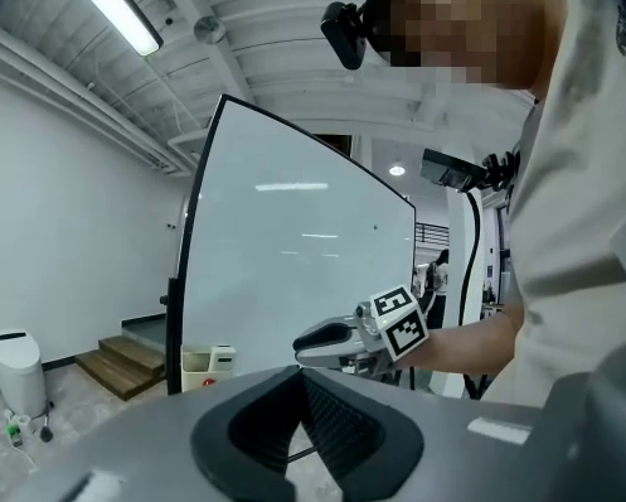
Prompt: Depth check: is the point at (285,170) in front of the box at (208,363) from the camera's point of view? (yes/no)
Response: no

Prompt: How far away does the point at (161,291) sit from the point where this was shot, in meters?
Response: 2.395 meters

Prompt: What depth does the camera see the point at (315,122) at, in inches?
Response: 66.9 inches

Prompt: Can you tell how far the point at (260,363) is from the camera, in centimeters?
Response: 49.6 centimeters

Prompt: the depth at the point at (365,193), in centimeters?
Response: 85.8 centimeters

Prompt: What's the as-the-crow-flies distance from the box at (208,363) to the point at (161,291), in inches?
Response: 116.4 inches

